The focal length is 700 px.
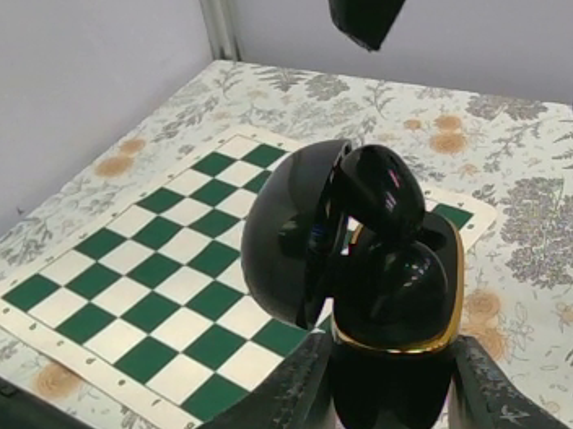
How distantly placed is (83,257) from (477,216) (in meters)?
0.36

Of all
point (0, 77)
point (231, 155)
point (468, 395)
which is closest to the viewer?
point (468, 395)

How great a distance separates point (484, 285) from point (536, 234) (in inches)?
3.12

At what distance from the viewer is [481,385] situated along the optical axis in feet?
0.35

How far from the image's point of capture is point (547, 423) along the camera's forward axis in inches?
3.51

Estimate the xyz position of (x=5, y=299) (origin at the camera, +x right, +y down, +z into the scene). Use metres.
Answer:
(-0.237, 0.075, 0.640)

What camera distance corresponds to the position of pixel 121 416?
20.25 inches

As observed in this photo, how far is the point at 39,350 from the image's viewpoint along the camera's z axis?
0.58 meters

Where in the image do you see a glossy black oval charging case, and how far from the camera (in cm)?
(391, 293), 11.6 cm

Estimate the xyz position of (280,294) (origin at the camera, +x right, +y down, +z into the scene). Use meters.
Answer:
(-0.001, 0.013, 0.114)

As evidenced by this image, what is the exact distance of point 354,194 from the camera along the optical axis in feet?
0.40

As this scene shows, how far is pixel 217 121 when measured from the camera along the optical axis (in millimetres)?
835

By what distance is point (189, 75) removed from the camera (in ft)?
3.08

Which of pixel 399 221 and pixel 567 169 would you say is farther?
pixel 567 169

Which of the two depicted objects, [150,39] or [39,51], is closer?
[39,51]

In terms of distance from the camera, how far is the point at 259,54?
960 mm

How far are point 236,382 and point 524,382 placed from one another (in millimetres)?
209

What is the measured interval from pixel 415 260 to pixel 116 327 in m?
0.50
